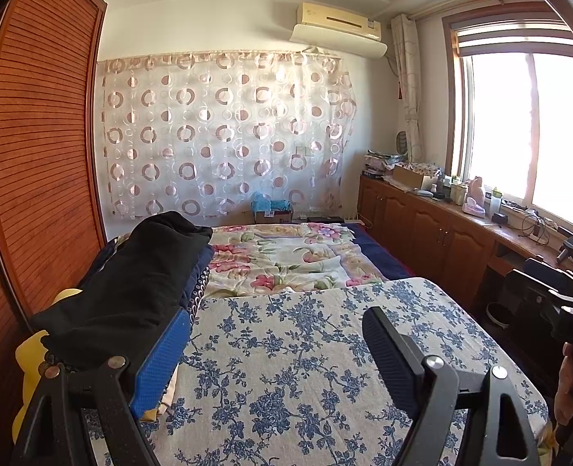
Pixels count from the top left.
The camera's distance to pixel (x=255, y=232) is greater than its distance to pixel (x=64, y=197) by 0.7m.
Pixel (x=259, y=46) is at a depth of 1.7m.
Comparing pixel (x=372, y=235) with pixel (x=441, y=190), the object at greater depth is pixel (x=372, y=235).
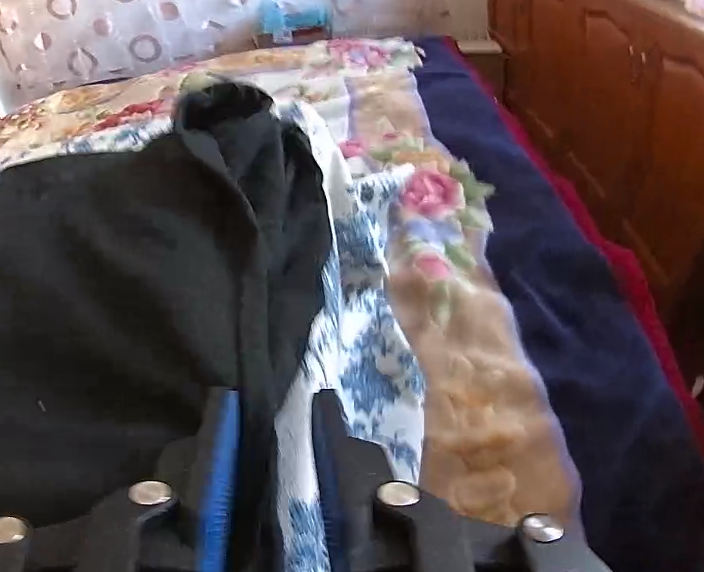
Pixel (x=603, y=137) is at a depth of 1.3m.
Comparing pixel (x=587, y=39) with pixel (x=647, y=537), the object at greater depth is pixel (x=587, y=39).
